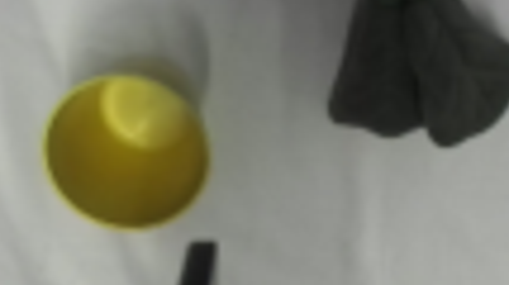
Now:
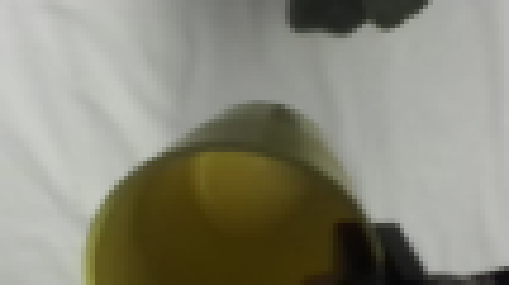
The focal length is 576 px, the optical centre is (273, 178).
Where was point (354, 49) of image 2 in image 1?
[395, 155]
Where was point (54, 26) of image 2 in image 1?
[55, 66]
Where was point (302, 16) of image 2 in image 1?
[345, 108]
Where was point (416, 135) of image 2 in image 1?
[443, 256]
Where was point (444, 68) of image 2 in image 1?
[490, 190]
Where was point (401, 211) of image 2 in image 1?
out of view
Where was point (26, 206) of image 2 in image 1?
out of view
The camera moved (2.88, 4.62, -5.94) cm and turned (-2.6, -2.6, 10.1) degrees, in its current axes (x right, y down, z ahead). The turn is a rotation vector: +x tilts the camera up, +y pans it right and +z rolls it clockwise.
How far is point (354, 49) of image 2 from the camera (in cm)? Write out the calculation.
Same point in image 1: (395, 155)
Lens distortion: small
Corrected for the turn = (395, 155) rotated by (2.6, 2.6, -10.1) degrees = (415, 105)
Parallax in x = 415 − 354 = 61 px
Pixels from centre = 415 − 273 = 142 px
Depth = (focal length × move right − pixels from centre × move ahead) / parallax = (576 × 2.88 − 142 × (-5.94)) / 61 = (1658.88 − (-843.48)) / 61 = 2502.36 / 61 = 41.0 cm
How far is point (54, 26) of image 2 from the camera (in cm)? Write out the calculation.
Same point in image 1: (55, 66)
Lens distortion: small
Corrected for the turn = (55, 66) rotated by (2.6, 2.6, -10.1) degrees = (64, 78)
Parallax in y = 78 − 26 = 52 px
Pixels from centre = 78 − 178 = -100 px
Depth = (focal length × move down − pixels from centre × move ahead) / parallax = (576 × 4.62 − (-100) × (-5.94)) / 52 = (2661.12 − 594) / 52 = 2067.12 / 52 = 39.8 cm
